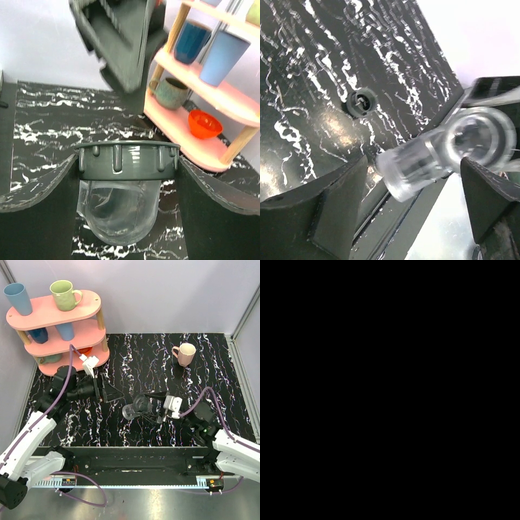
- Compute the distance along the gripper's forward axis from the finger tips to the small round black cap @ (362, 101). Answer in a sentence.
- Along where the gripper points, the separation between its tips and the small round black cap @ (362, 101) is 26.0 cm.
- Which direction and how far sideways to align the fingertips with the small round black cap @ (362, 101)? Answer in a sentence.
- The left/right displacement of the small round black cap @ (362, 101) relative to the tool tip is 11.4 cm to the left.
